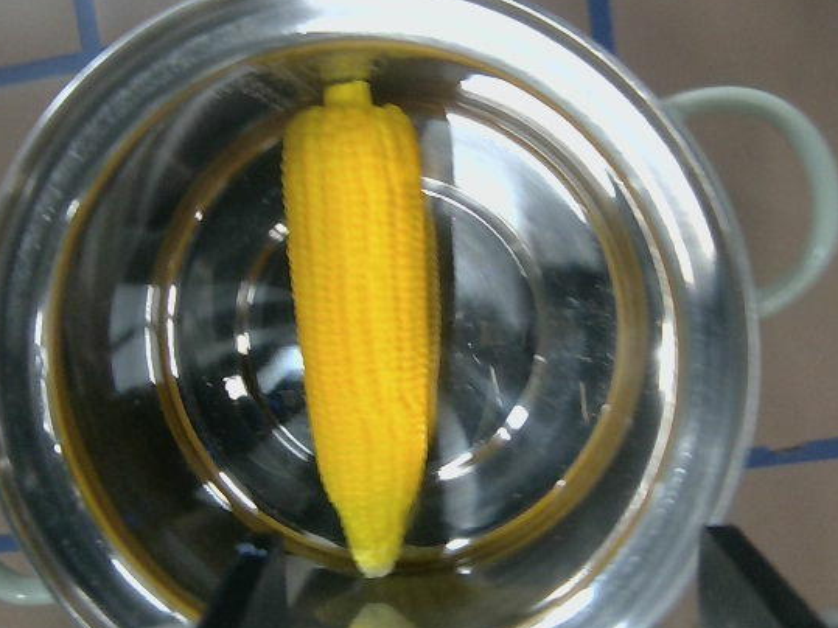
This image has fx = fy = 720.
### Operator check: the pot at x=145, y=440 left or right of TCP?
Left

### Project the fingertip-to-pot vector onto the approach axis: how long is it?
4.5 in

